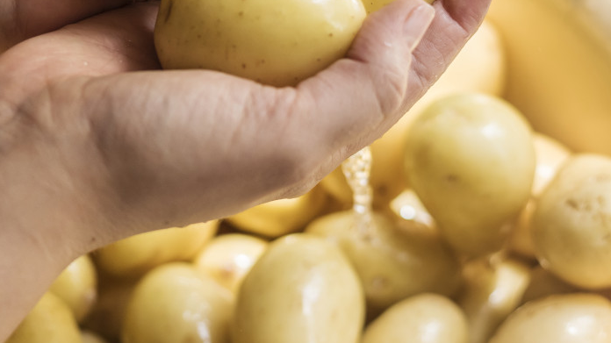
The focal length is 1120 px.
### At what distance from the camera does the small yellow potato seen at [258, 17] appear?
0.337 meters

